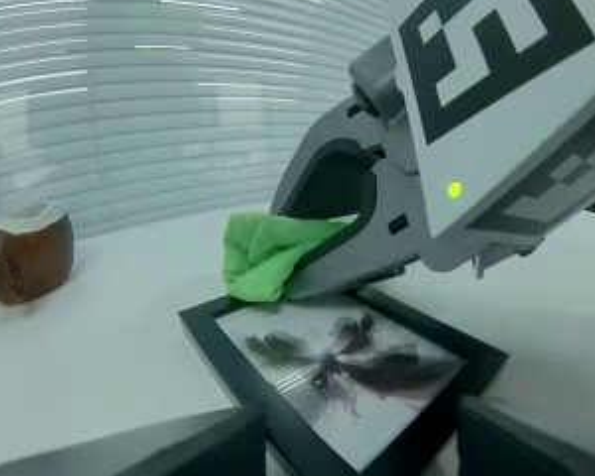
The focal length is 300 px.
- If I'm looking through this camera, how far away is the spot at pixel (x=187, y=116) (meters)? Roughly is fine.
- Estimated at 0.43 meters.
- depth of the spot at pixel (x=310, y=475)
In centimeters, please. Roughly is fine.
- Around 8 centimeters.
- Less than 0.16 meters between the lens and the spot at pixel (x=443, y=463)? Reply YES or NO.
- YES
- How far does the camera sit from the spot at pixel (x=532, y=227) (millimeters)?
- The camera is 92 millimeters from the spot at pixel (x=532, y=227).
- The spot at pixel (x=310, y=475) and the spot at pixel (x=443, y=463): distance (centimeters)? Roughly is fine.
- Somewhere around 5 centimeters.
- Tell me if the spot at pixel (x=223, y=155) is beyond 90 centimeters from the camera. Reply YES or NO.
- NO
